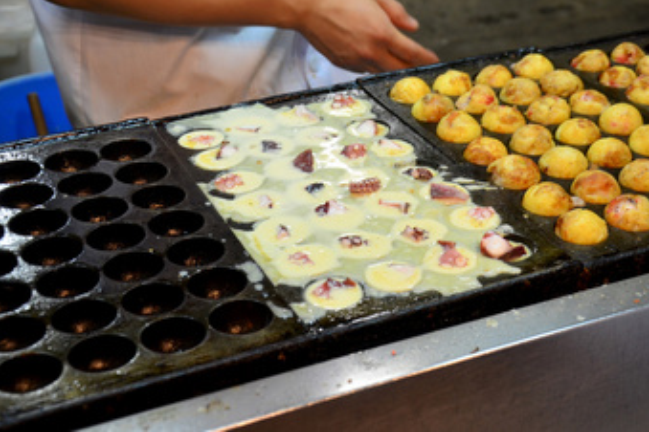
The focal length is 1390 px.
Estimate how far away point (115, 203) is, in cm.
109.5
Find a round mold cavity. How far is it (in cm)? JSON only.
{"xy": [27, 373], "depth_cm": 93.7}
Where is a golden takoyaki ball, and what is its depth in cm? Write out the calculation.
Pixel: (581, 228)
Edge pixels: (558, 224), (605, 230)
Apparent size = √((605 − 558)² + (230 − 224)²) = 47 px
Real size ≈ 3.7 cm
Distance from the camera = focal length × real size ÷ apparent size = 1390 × 3.7 ÷ 47 = 109.4 cm
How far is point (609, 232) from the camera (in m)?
1.068
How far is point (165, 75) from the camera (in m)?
1.372
